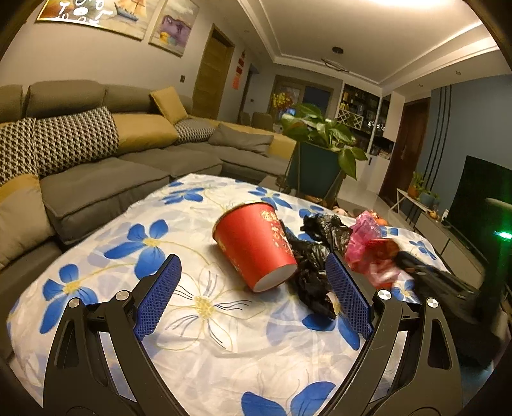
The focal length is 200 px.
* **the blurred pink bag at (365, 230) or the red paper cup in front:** the red paper cup
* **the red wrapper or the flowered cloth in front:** the flowered cloth
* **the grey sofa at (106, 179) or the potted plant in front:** the potted plant
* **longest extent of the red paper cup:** 3.8 inches
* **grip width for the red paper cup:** 2.5 inches
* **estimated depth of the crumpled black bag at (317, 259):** 7.8 inches
